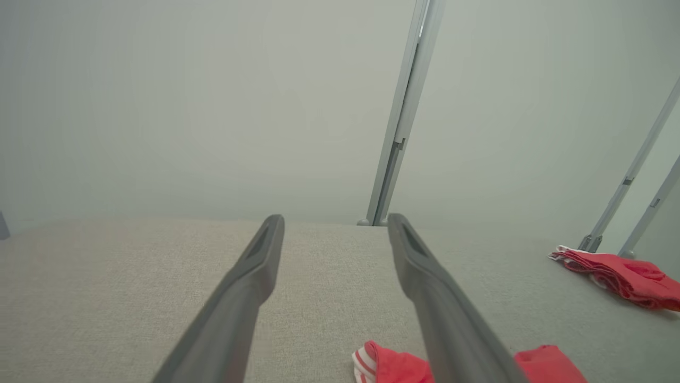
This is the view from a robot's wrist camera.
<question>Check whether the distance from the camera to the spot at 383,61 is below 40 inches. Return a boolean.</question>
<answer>true</answer>
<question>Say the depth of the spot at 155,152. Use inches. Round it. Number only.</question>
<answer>23</answer>
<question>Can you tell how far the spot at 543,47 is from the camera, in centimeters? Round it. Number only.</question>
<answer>69</answer>
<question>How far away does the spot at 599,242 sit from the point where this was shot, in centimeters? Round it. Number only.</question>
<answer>100</answer>
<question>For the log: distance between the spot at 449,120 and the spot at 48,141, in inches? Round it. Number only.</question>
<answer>37</answer>
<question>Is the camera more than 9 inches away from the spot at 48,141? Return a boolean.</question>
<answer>true</answer>
